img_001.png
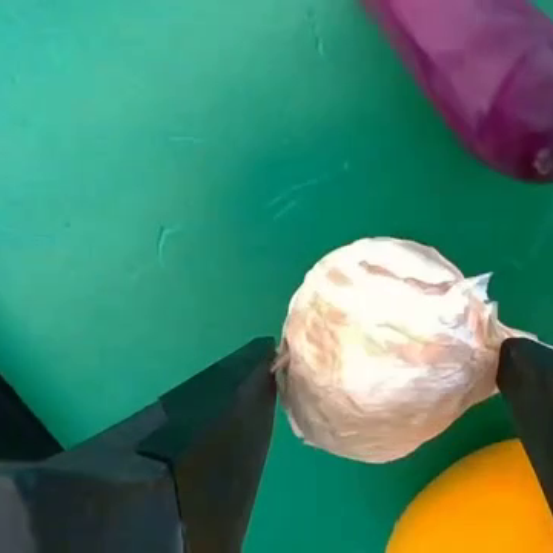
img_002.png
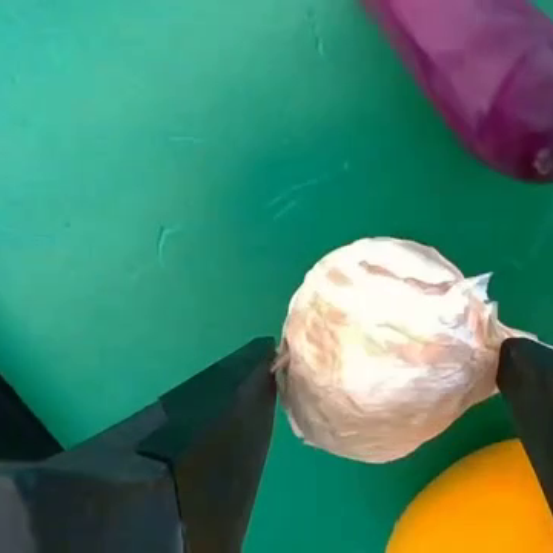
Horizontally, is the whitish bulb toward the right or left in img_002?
Right.
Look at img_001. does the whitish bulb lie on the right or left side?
Right.
